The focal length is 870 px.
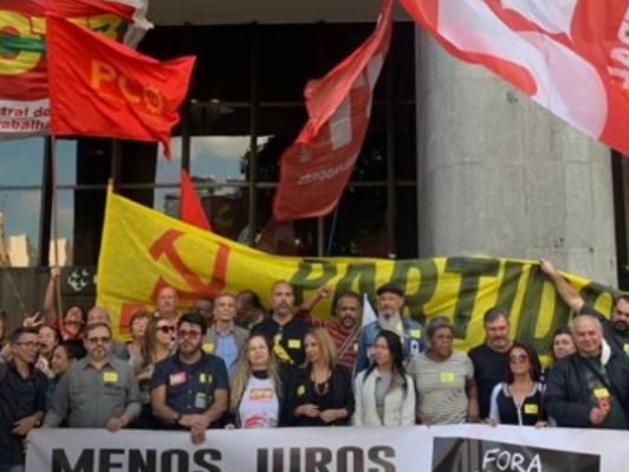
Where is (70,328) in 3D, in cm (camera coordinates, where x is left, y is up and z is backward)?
(225, -85, -810)

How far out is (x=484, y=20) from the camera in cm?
498

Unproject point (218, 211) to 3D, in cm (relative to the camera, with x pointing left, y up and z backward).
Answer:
(176, 45, -1609)

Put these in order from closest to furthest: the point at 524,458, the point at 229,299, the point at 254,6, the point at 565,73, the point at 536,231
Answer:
the point at 565,73 < the point at 524,458 < the point at 229,299 < the point at 536,231 < the point at 254,6

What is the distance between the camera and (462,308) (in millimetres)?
7882

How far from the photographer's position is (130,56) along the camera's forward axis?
8.89 m

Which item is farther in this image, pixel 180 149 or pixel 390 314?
pixel 180 149

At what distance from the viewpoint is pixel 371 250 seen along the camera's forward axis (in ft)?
51.9

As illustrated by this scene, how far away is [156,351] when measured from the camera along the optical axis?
6.75 metres

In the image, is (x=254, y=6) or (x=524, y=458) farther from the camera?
(x=254, y=6)

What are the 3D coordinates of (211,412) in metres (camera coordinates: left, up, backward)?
(0.72, -1.23, -6.08)

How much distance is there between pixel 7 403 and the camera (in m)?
6.01

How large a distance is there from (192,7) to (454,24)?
11.5 m

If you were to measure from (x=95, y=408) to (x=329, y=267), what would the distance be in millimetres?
2659

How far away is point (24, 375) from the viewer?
6.13m

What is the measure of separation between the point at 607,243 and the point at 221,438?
17.1ft

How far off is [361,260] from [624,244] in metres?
7.90

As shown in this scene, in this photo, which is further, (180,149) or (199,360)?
(180,149)

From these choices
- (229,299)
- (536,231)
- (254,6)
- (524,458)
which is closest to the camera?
(524,458)

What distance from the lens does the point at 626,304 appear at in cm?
699

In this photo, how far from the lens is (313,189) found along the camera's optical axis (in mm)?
9791

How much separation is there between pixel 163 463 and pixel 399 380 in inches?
68.9

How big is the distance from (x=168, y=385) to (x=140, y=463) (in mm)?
575
